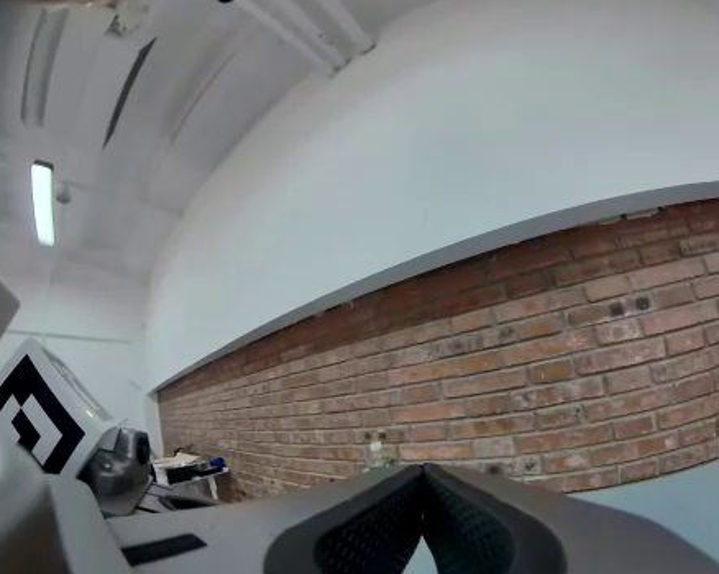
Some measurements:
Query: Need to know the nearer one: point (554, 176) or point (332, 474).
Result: point (554, 176)
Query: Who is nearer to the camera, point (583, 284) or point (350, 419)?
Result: point (583, 284)
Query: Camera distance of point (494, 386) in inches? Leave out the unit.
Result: 21.4
